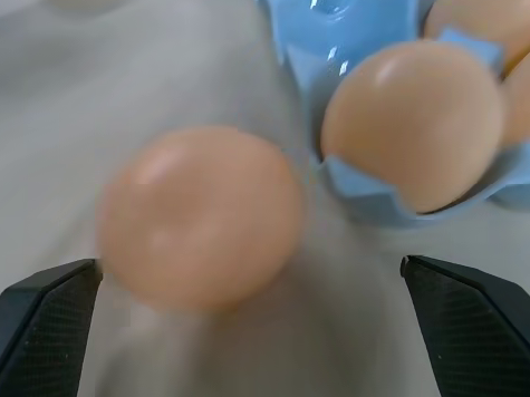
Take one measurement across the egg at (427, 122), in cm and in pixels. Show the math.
Physical span ~ 4.3 cm
Edge pixels: (350, 75), (490, 161)
Span in pixels = sqrt((490 - 350)**2 + (161 - 75)**2) = 164 px
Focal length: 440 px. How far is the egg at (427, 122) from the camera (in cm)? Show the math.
Depth = focal length * physical span / span in pixels = 440 * 4.3 / 164 = 11.5 cm
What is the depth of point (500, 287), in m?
0.075
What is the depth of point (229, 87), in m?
0.183
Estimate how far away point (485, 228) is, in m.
0.128
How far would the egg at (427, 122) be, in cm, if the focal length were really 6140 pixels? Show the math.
Depth = focal length * physical span / span in pixels = 6140 * 4.3 / 164 = 161.0 cm
